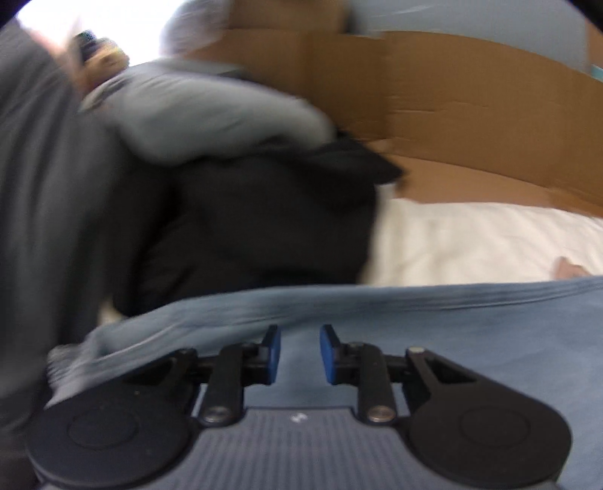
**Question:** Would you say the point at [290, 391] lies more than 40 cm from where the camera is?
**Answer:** no

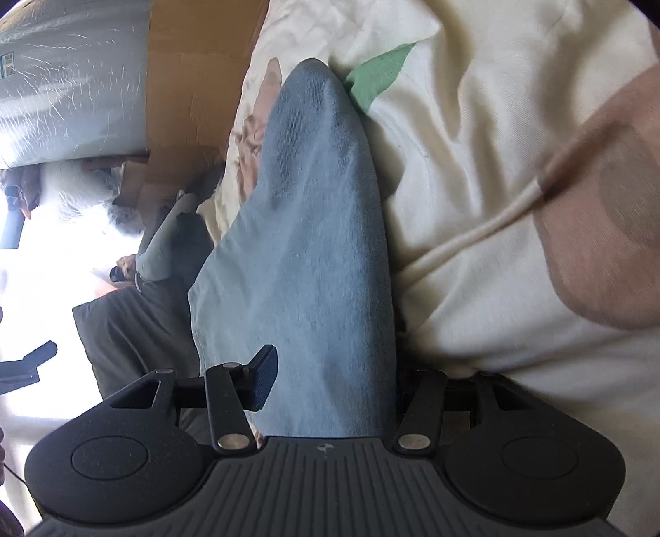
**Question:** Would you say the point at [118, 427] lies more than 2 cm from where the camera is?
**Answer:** yes

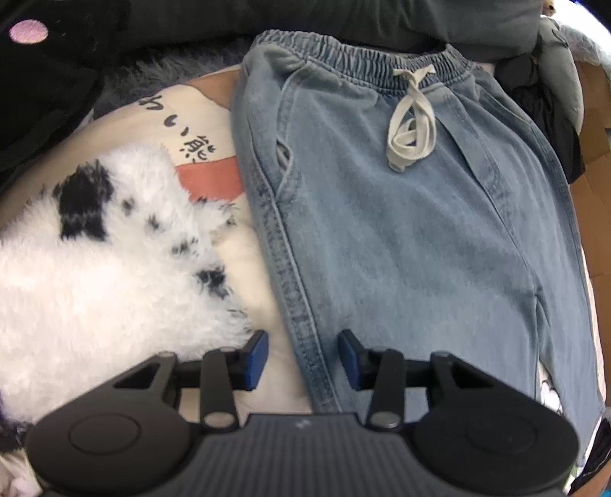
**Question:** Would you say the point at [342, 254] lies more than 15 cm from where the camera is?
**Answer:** yes

